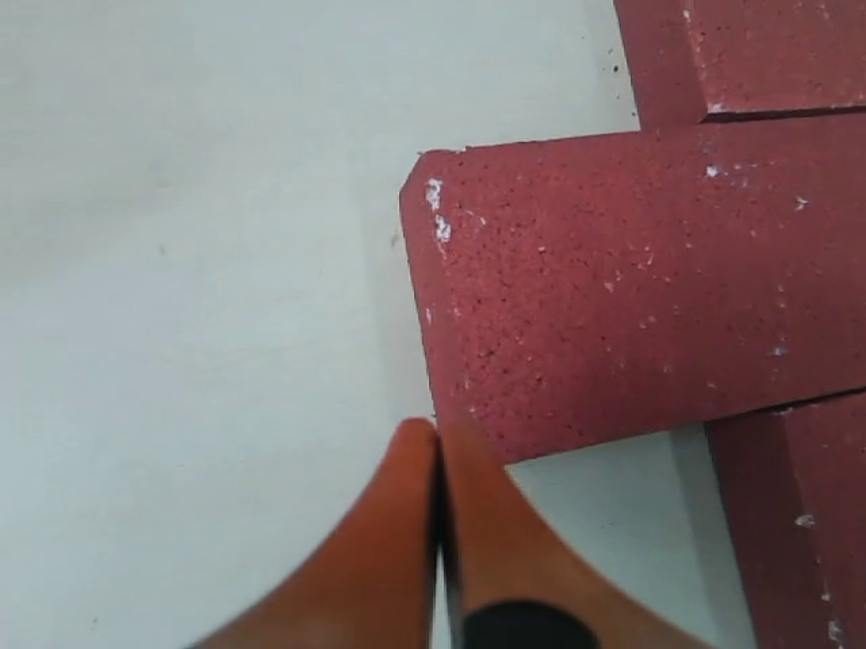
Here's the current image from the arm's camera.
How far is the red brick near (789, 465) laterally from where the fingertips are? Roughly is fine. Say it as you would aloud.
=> fourteen centimetres right
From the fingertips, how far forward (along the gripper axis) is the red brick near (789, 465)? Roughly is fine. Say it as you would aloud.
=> twelve centimetres
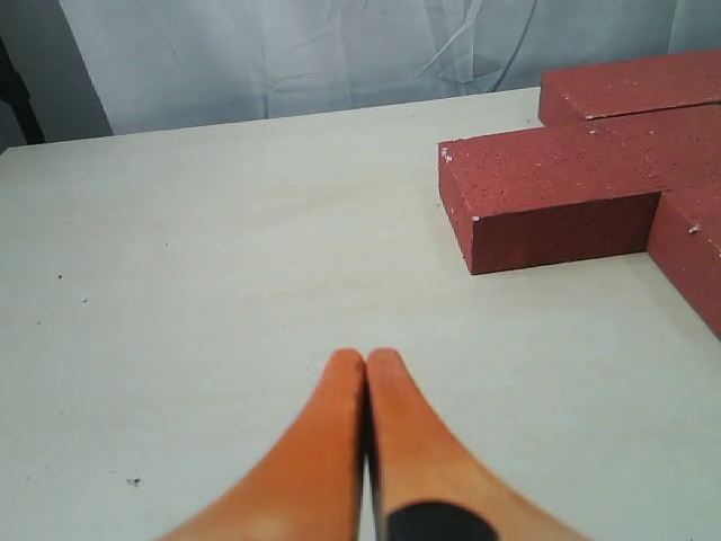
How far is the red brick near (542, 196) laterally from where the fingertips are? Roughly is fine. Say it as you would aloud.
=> thirteen centimetres right
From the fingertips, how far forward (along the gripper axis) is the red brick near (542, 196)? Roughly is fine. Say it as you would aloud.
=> twenty-seven centimetres
